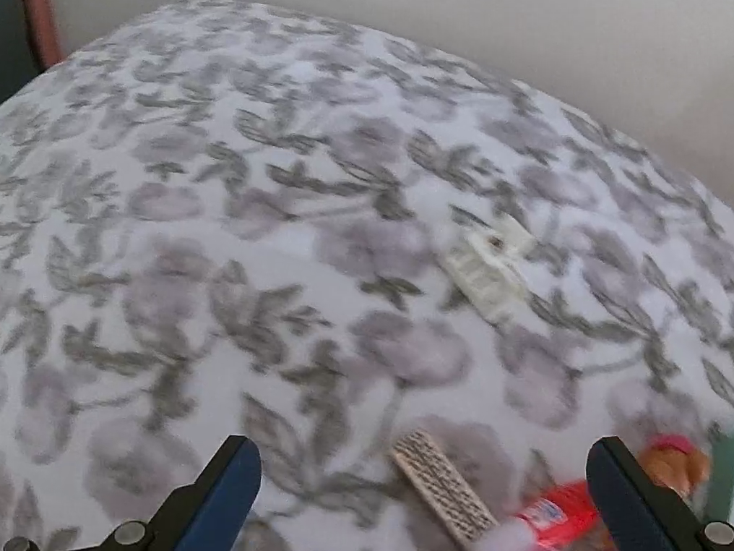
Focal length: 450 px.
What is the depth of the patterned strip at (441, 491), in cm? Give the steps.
Physical span ≈ 2.1 cm
Edges: (426, 504), (462, 476)
Span in pixels = √((462 - 426)² + (504 - 476)²) = 46 px
Distance from the camera = focal length · physical span / span in pixels = 450 · 2.1 / 46 = 20.5 cm
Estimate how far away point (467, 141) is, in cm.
34.4
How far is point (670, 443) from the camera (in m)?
0.202
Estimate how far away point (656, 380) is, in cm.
25.2
